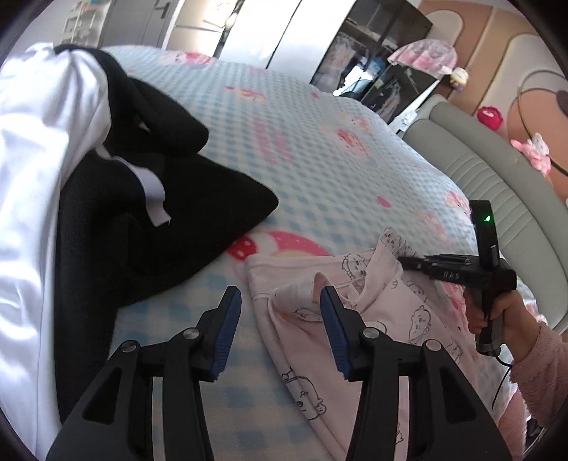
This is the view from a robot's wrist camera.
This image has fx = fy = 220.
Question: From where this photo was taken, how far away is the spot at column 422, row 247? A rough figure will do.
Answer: Estimated at 37 cm.

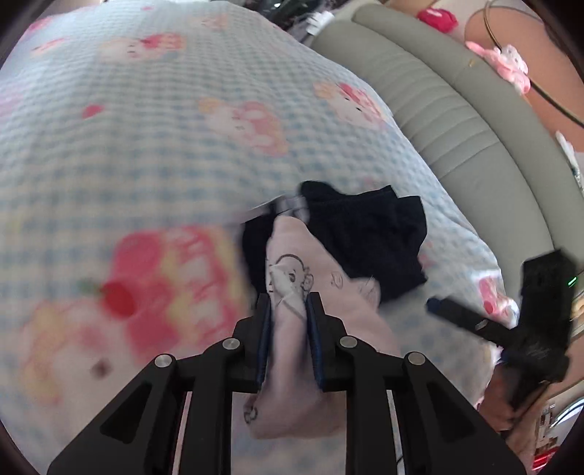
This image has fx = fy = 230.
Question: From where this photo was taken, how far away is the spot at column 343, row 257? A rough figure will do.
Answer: Estimated at 23 cm.

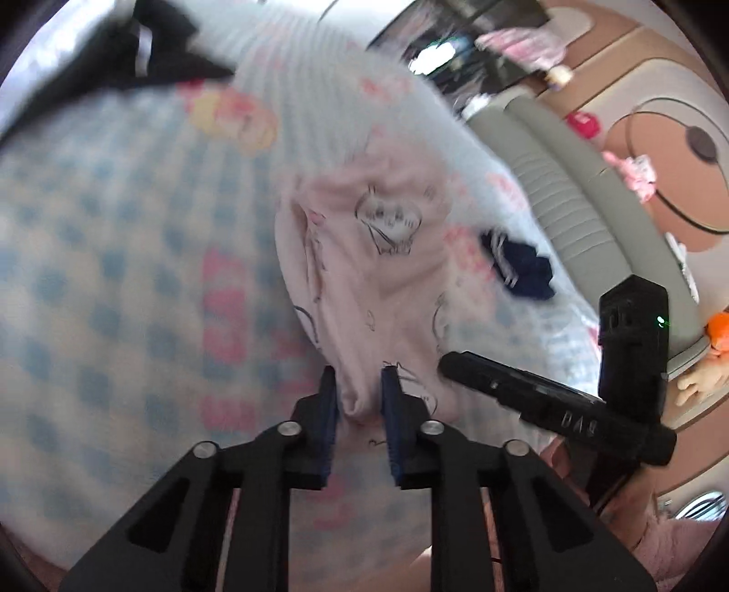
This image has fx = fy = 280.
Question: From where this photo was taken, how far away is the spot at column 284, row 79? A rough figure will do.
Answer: Estimated at 32 cm.

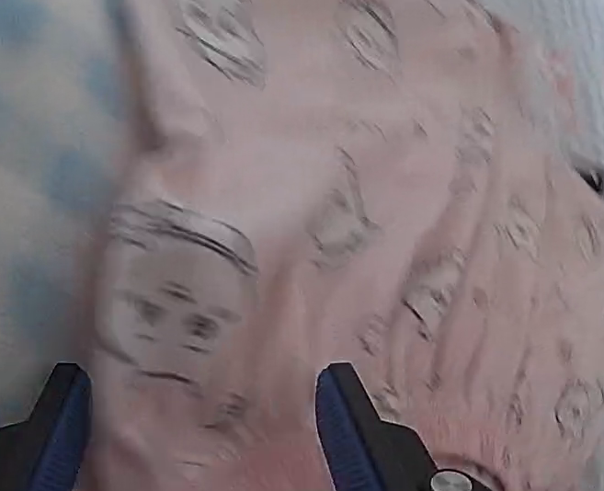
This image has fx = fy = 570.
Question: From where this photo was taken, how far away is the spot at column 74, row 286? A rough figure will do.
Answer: Estimated at 12 cm.

